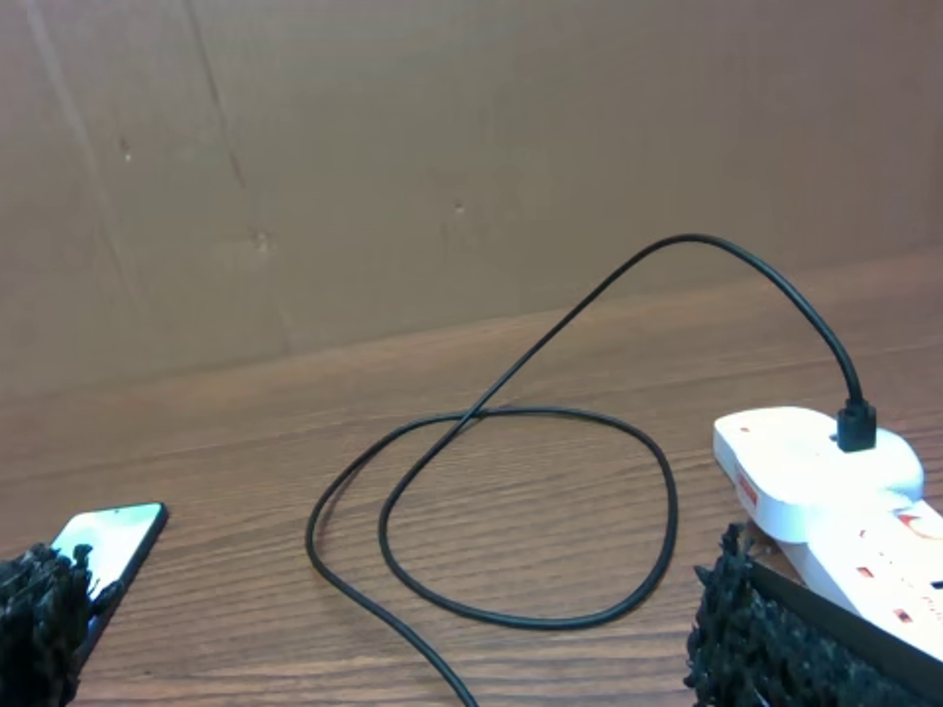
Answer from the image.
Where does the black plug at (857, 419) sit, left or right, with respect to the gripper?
right

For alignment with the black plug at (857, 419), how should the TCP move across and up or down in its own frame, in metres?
right by 0.198 / down by 0.070

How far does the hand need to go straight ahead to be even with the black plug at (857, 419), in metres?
0.167

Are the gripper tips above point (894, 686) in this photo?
yes

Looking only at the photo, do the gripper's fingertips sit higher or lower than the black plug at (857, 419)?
lower

